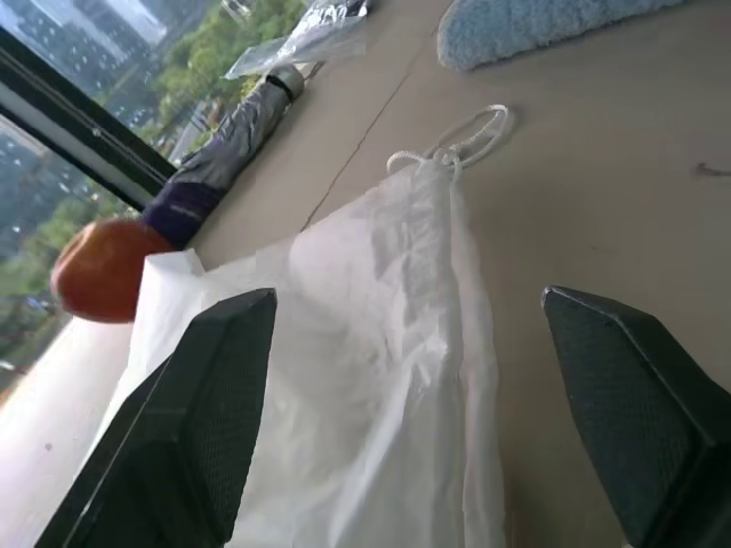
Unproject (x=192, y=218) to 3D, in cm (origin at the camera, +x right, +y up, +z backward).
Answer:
(-16.7, 5.4, -43.3)

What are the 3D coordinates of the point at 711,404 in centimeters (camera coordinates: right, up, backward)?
(4.7, -1.8, -6.0)

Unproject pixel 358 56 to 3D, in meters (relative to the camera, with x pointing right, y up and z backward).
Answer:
(-0.008, 0.218, -0.448)

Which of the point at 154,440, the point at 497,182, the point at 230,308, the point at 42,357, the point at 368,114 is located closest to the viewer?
the point at 154,440

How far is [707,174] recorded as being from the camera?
5.21 inches

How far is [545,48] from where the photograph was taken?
235 millimetres

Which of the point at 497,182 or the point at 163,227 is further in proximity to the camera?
the point at 163,227

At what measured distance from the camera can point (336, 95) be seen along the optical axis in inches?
16.47

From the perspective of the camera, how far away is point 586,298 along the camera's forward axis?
0.291 feet

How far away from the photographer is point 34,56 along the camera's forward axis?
22.69 inches

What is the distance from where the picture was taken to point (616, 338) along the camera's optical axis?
0.074 meters

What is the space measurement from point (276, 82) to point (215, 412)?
47.2 centimetres

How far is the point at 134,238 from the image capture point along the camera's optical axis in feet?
1.228

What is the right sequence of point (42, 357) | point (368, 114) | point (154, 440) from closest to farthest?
point (154, 440), point (368, 114), point (42, 357)

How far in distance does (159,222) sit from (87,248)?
78 mm

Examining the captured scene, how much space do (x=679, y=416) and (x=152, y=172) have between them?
75.1 cm

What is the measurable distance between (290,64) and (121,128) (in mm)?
300

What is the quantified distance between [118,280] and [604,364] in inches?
14.79

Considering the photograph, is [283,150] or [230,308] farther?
[283,150]

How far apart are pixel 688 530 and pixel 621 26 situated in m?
0.221

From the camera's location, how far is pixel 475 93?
25.0 cm

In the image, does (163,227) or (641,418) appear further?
(163,227)

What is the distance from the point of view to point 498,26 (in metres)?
0.240
